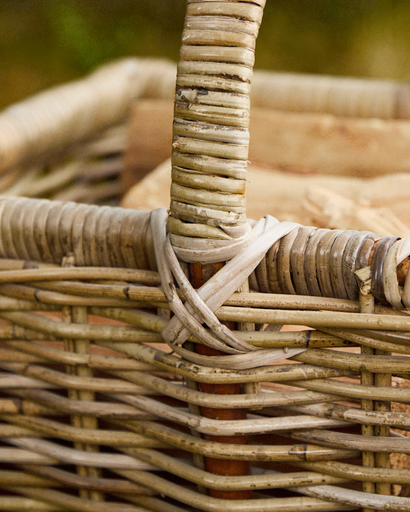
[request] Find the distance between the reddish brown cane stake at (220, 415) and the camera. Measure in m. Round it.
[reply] 0.36 m.
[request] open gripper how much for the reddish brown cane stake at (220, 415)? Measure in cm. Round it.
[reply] 2 cm.
